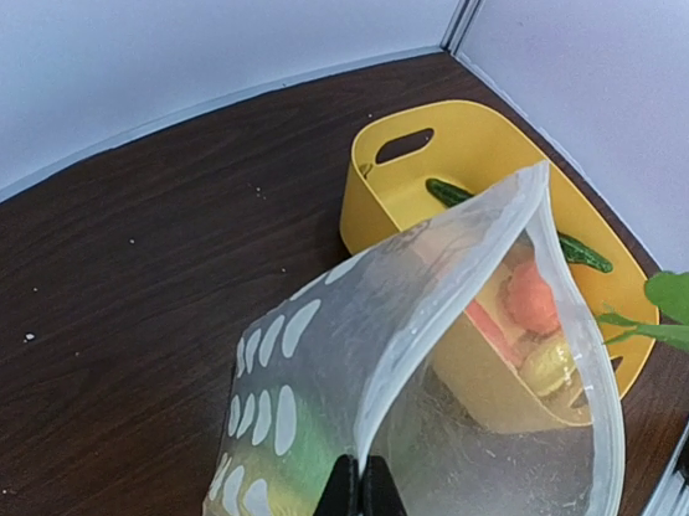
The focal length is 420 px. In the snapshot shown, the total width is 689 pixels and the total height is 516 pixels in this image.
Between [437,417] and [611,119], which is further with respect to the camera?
[611,119]

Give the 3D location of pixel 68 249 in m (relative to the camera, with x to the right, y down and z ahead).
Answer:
(-0.274, -0.008, 0.353)

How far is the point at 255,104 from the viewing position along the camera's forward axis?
1.660 ft

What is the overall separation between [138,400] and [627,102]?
736 millimetres

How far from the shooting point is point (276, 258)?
0.40 meters

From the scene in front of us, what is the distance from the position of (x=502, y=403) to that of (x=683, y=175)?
587 mm

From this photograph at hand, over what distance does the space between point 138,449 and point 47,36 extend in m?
0.39

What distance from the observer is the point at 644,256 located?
1.786ft

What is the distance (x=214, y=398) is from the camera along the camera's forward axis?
32.1 cm

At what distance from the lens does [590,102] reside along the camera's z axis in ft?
1.85

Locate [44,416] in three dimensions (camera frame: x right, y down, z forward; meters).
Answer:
(-0.255, 0.133, 0.274)

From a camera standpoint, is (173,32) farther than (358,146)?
Yes

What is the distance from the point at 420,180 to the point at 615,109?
0.37 m

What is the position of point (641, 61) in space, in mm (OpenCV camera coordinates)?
(438, -293, 462)

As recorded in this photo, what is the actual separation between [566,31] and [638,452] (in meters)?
0.62

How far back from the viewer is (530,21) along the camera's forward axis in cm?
58.0

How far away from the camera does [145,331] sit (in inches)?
13.19

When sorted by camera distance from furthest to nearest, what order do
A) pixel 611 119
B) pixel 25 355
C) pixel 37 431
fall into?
pixel 611 119 → pixel 25 355 → pixel 37 431

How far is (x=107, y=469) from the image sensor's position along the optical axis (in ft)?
0.88

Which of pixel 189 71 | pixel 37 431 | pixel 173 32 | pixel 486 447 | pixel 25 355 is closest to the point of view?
pixel 486 447

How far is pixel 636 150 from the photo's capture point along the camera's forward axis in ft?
1.75

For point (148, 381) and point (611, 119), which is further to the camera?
point (611, 119)

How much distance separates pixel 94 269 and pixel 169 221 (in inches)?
3.55
